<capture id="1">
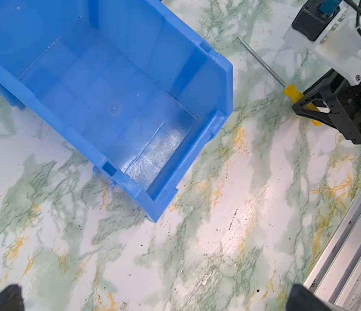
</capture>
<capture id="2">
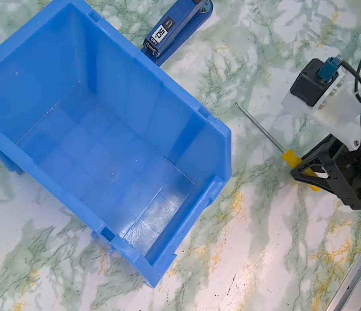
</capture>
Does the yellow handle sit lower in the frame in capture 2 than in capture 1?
yes
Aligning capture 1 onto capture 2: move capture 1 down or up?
down
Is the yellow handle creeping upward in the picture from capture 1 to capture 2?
no
